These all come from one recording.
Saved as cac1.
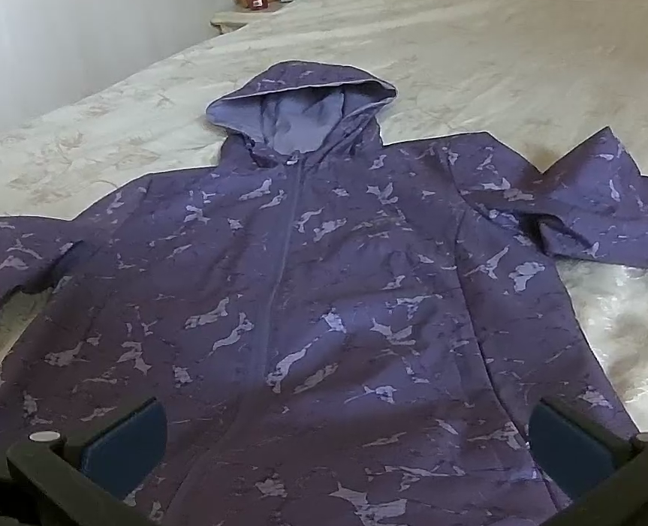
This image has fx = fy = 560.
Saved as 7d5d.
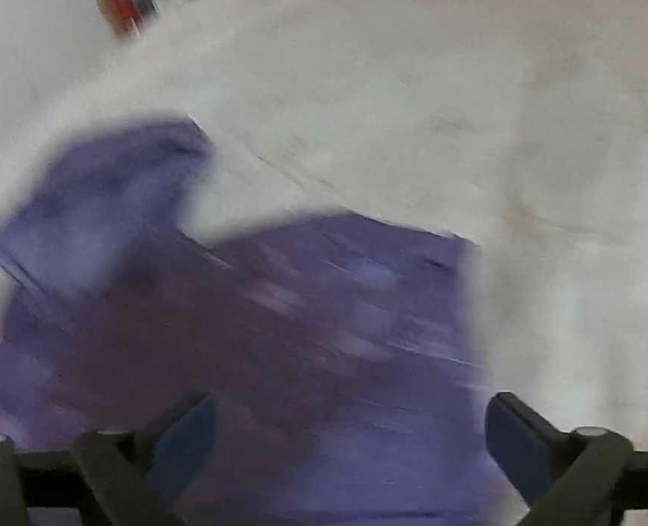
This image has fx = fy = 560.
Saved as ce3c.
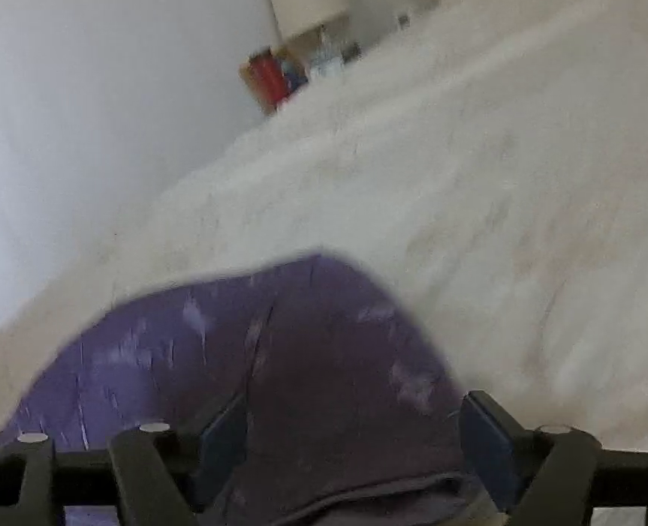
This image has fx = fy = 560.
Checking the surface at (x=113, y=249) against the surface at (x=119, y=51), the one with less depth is the surface at (x=113, y=249).
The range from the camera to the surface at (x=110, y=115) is 127.1cm.
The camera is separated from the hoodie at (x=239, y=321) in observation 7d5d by 28.5cm.
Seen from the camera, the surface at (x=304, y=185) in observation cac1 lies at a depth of 56.2cm.
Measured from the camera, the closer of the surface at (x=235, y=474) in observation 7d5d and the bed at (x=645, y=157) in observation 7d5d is the surface at (x=235, y=474) in observation 7d5d.
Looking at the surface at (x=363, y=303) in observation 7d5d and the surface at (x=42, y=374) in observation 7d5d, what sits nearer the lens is the surface at (x=363, y=303) in observation 7d5d.
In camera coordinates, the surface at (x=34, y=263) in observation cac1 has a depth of 46.7cm.
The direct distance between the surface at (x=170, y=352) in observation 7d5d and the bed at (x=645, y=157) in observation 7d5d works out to 29.0cm.
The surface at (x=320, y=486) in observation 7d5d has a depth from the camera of 19.9cm.
